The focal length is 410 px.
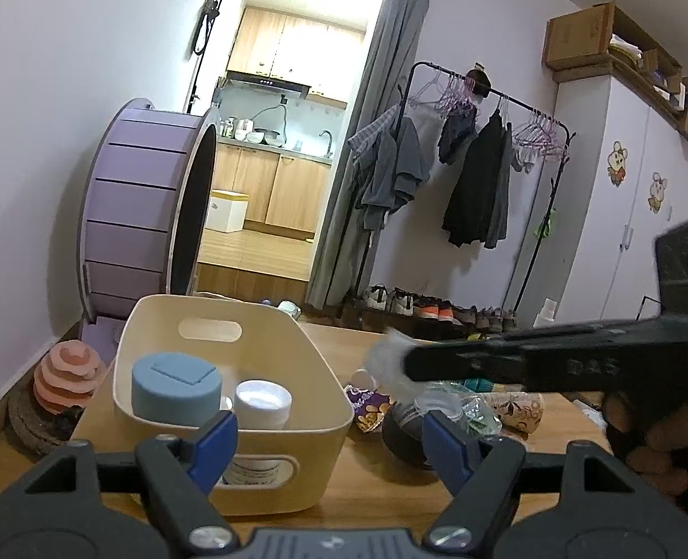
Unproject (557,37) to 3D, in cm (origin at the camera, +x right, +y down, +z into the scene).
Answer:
(137.1, -160.1, 204.4)

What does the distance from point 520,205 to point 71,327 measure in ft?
7.970

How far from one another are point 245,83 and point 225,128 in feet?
1.708

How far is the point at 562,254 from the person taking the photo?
2073 mm

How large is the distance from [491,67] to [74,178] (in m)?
2.271

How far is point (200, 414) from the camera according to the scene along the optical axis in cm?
18.6

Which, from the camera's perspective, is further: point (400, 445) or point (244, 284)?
point (244, 284)

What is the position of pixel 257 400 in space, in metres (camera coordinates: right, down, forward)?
(-0.046, 0.064, 0.206)

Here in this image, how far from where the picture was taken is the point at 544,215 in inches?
88.14

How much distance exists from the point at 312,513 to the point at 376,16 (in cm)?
243.3

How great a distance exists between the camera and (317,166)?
3.612 m

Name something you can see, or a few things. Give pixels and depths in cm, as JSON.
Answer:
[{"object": "white-capped bottle", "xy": [263, 401], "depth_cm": 20.8}, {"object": "blue foam cylinder", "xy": [175, 390], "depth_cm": 18.3}]

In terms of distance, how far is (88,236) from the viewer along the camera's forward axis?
0.962m

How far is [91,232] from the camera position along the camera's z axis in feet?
3.152

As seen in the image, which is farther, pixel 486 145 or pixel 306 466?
pixel 486 145

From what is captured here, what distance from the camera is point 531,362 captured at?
0.154 metres

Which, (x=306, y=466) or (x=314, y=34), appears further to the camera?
(x=314, y=34)

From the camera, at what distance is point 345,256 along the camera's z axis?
213.6 cm
